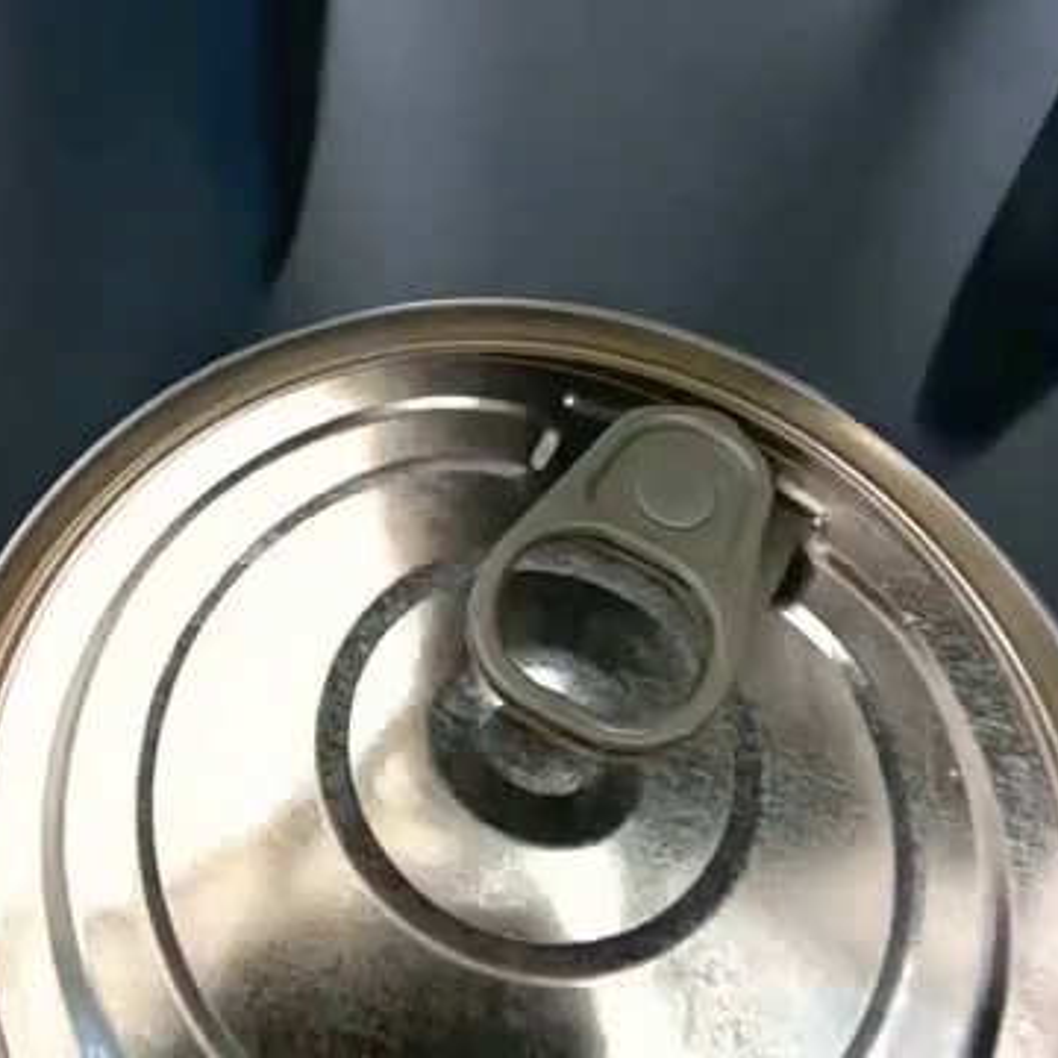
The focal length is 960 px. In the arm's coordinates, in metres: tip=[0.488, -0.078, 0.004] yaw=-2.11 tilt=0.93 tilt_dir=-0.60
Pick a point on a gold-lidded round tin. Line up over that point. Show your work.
Gold-lidded round tin: at (357, 806)
Spot straight below the gripper: (481, 704)
Error right in the image ≈ -0.016 m
Error up in the image ≈ -0.022 m
Image right, in the arm's axes = (cos(yaw), sin(yaw)) = (cos(-2.11), sin(-2.11)) = (-0.513, -0.858)
Image up, in the arm's axes = (-sin(yaw), cos(yaw)) = (0.858, -0.513)
Move = error right × image right + error up × image up = -0.016 × (-0.513, -0.858) + (-0.022) × (0.858, -0.513) = (-0.011, 0.025) m
Target = tip + move = (0.488, -0.078) + (-0.011, 0.025) = (0.477, -0.053) m
Distance to move = √((-0.011)² + 0.025²) = 0.027 m
Lined up before the move (within 0.02 m)? 0.027 ≥ 0.02, so no
